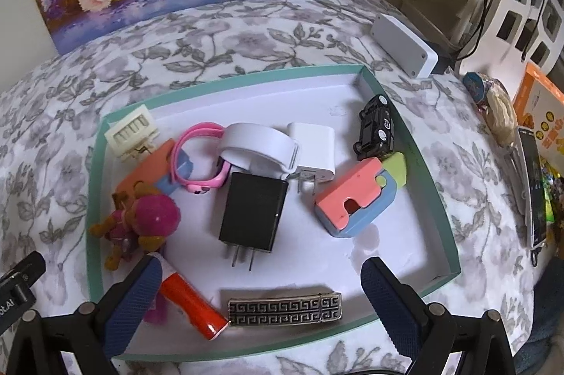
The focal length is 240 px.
Suppose an object were set at the exact midpoint of the red cylinder at <193, 306> and the patterned metal clip. Would it show up right of the red cylinder at <193, 306> in the image?
=> yes
Printed on a clear overhead transparency and flipped over, which side of the pink-and-blue block at <356, 197> would the dog toy show up on, left or right?
=> right
A list of the two items meant to run from left to right was accidentally written right to left. Which item heads that mistaken list, the black toy car or the red cylinder at <193, 306>?
=> the black toy car
Turning the picture 90 degrees anticlockwise into portrait, which half would hold the black toy car, the bottom or top?
=> top
A sideways reach starts at the dog toy and ends at the pink-and-blue block at <356, 197>. Which image direction is that, left or right?
=> right
